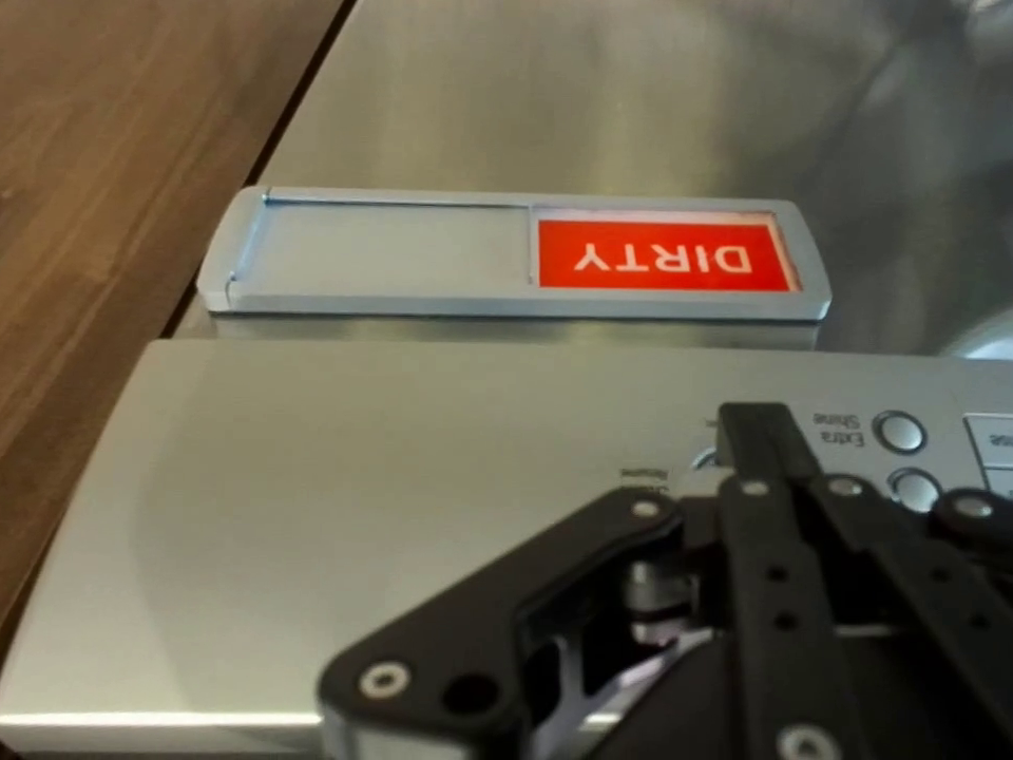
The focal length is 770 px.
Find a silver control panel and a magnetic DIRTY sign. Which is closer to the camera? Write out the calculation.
Silver control panel: at (330, 506), depth ≈ 16.9 cm
Magnetic DIRTY sign: at (351, 253), depth ≈ 22.4 cm
Comparison: 16.9 < 22.4
Answer: silver control panel
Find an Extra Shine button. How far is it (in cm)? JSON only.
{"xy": [897, 433], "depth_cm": 18.8}
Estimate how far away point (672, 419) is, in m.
0.187
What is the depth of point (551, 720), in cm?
10.1
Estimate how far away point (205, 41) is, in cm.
34.4
